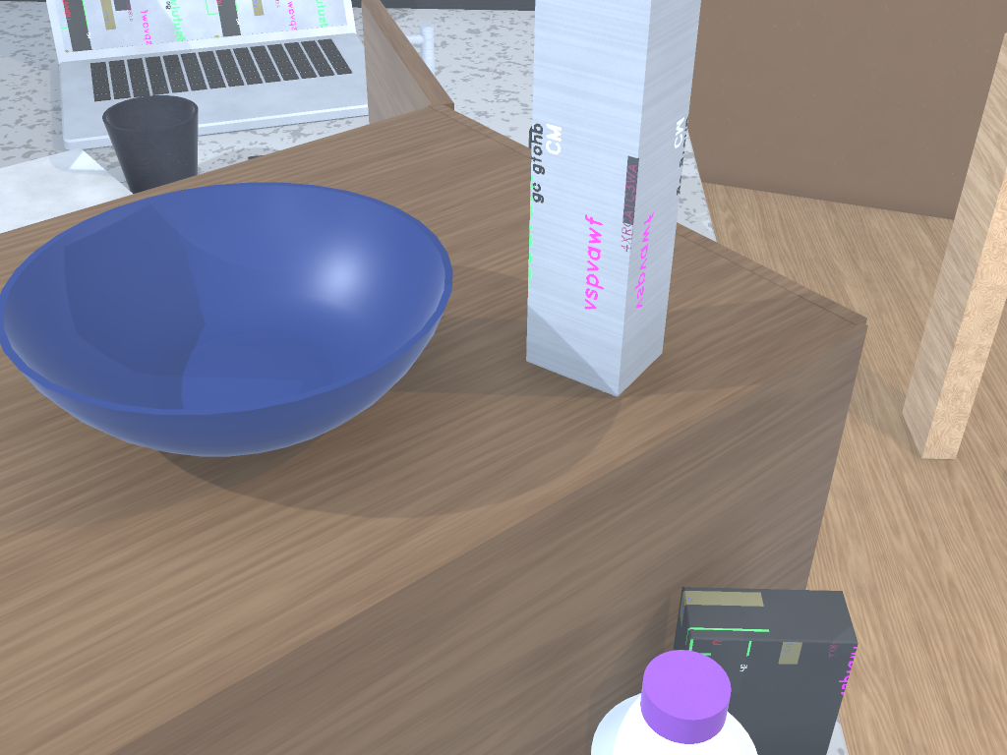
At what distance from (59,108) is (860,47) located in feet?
7.14

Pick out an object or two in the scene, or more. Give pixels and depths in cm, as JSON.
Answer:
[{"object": "bowl", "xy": [226, 315], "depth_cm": 48.4}, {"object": "box", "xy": [775, 660], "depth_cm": 47.1}]

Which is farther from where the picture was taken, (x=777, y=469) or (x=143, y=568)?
(x=777, y=469)

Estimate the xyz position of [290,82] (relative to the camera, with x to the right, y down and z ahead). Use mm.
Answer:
(-222, -309, 1174)

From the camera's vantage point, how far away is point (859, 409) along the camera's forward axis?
2.27 metres

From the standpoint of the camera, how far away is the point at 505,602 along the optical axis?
1.339ft

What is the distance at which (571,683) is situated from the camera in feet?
1.54

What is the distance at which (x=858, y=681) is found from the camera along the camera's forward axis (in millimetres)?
1709

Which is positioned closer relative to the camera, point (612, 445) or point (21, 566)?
point (21, 566)

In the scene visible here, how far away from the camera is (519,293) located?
20.25 inches

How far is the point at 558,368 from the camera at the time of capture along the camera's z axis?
0.46 metres

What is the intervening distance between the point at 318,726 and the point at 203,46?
3.432 feet

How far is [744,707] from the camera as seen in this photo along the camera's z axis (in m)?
0.49

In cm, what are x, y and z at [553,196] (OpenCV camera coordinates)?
(1.8, -6.8, 41.8)

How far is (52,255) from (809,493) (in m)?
0.35

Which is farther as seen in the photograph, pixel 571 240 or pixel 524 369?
pixel 524 369

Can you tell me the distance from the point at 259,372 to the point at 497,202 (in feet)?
0.61

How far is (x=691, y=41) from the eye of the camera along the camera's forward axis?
39.3cm
